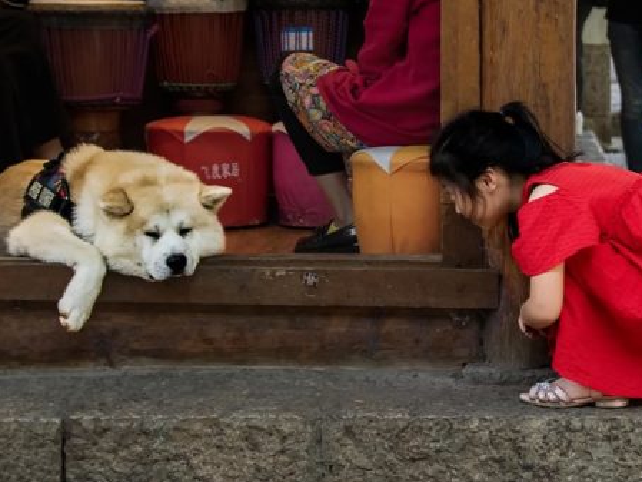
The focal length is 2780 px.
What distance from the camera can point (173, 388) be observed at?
883cm

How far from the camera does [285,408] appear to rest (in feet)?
27.6

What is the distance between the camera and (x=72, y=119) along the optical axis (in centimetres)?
1430

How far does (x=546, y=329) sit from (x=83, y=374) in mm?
1642

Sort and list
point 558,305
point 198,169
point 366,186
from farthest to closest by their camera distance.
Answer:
point 198,169
point 366,186
point 558,305

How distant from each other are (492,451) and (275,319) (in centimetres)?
120

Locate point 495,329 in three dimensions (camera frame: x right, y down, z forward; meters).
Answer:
(0.56, 0.28, 8.90)

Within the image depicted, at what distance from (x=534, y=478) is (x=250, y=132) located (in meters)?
5.64

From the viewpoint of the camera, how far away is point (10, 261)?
897 cm

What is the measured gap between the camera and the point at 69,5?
13771 mm

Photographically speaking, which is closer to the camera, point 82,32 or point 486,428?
point 486,428

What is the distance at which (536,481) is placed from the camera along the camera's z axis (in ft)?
27.0

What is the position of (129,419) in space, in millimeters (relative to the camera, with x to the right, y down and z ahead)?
(-576, 537, 8338)

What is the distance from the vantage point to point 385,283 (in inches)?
348

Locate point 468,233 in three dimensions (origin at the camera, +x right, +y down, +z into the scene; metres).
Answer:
(0.48, -0.02, 8.97)

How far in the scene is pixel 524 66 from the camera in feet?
28.3

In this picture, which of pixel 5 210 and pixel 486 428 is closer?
pixel 486 428

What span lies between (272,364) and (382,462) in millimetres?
1018

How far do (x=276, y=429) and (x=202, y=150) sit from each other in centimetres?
534

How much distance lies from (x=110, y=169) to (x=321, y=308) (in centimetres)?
86

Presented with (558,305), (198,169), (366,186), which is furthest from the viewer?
(198,169)

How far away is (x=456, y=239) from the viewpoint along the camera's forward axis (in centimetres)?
898

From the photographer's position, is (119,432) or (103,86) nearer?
(119,432)
